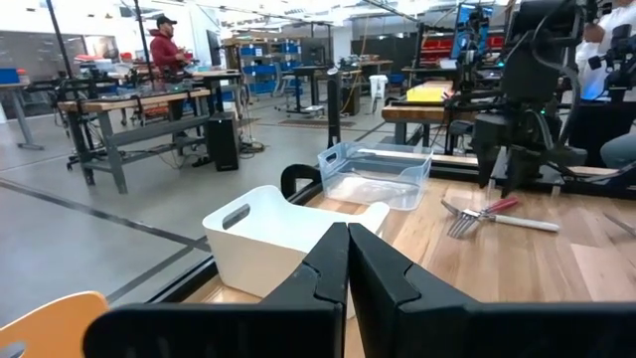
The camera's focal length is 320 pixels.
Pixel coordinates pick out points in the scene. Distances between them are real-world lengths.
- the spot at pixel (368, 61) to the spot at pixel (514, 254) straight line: 5.17 metres.
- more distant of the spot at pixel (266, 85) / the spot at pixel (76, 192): The spot at pixel (266, 85).
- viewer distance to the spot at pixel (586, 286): 0.36 metres.
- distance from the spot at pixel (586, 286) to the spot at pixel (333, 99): 3.23 metres.
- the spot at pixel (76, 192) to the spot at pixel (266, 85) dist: 3.63 metres.
